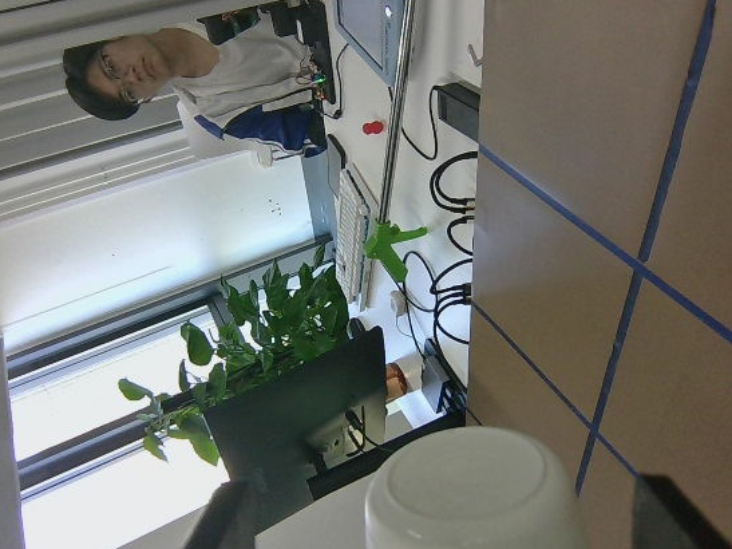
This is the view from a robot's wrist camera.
Operator: Would you say pixel (x=556, y=305) sits under 1 metre away from the camera?
A: No
B: Yes
Robot: B
Operator: As seen in the photo, which lies farther from the camera: pixel (x=420, y=304) or pixel (x=514, y=371)?
A: pixel (x=514, y=371)
B: pixel (x=420, y=304)
Robot: B
Operator: Between pixel (x=420, y=304) and pixel (x=241, y=476), what's the distance?
A: 0.450 metres
B: 0.268 metres
Robot: A
Operator: pixel (x=241, y=476) or pixel (x=266, y=314) nearer to camera
A: pixel (x=266, y=314)
B: pixel (x=241, y=476)
Robot: B
Operator: What's the range from the camera to pixel (x=640, y=343)?
A: 0.378 metres
B: 0.258 metres
C: 0.813 metres
D: 0.555 metres
Robot: D
